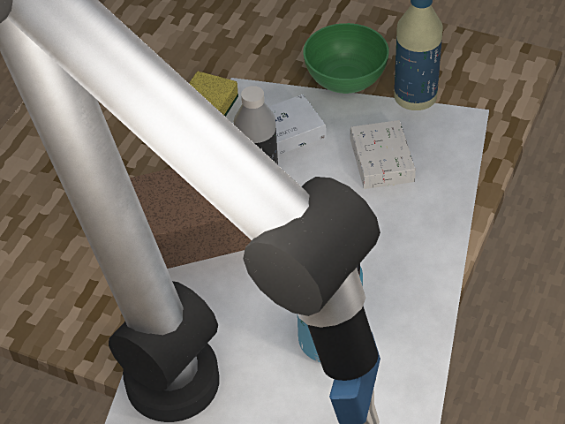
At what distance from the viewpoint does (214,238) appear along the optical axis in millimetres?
1560

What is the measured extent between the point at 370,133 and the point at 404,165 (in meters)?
0.078

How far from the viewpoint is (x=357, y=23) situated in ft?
6.218

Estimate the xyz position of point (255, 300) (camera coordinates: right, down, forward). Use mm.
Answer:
(-35, 115, 1539)

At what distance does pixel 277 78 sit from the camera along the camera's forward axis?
1818 mm

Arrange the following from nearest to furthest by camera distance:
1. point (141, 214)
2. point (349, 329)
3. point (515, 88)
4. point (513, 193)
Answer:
point (349, 329), point (141, 214), point (515, 88), point (513, 193)

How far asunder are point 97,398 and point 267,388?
1065 millimetres

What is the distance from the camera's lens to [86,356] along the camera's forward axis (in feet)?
4.902

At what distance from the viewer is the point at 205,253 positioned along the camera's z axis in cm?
157.6

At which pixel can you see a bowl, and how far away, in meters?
(346,56), 1.827 meters

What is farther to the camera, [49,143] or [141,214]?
[141,214]

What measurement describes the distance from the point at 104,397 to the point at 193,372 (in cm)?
107.0

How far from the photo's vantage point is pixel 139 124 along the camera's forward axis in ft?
3.469

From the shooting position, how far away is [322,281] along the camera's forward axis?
3.414 ft

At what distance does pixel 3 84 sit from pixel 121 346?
186.6 centimetres

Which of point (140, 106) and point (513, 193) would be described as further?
point (513, 193)

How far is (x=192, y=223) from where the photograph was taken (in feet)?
5.033

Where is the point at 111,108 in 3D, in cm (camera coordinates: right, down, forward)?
(-15.3, -9.3, 106.4)
